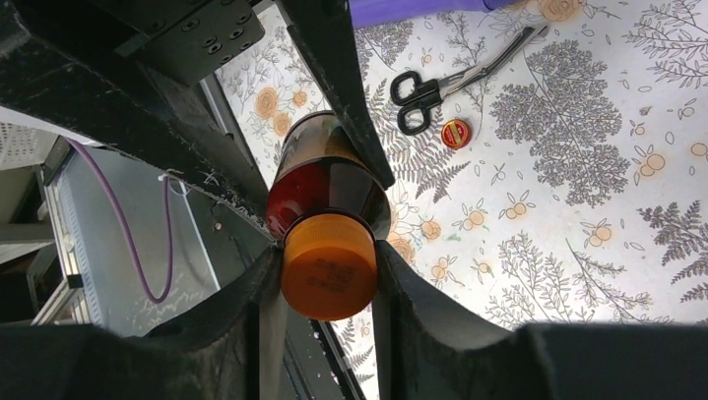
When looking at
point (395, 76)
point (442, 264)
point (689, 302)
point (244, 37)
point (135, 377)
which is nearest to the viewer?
point (135, 377)

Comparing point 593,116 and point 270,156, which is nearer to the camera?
point 593,116

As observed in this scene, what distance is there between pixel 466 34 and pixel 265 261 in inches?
13.33

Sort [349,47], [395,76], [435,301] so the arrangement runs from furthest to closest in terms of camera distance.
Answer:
[395,76]
[349,47]
[435,301]

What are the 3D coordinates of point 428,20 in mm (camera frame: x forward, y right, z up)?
(405, 70, 171)

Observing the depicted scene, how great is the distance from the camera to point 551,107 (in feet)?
1.125

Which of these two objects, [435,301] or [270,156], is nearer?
[435,301]

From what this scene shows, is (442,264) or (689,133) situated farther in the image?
(442,264)

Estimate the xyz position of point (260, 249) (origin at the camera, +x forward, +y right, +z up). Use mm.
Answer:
(522, -116, -61)

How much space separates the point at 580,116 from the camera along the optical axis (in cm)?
33.1

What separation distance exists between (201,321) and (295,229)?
5.3 centimetres

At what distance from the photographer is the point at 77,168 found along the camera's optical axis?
33.25 inches

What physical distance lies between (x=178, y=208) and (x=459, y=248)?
0.432m

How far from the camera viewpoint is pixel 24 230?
2.196 metres

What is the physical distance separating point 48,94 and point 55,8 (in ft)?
0.081

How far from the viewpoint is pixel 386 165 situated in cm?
16.1

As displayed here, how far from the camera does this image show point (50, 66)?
90 mm

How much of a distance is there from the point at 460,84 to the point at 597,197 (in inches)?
5.70

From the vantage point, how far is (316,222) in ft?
0.405

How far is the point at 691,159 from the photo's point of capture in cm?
29.4

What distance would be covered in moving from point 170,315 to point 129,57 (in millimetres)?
590

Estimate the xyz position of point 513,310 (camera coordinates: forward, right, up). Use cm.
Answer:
(35.6, 13.0, -9.0)

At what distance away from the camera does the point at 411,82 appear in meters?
0.414
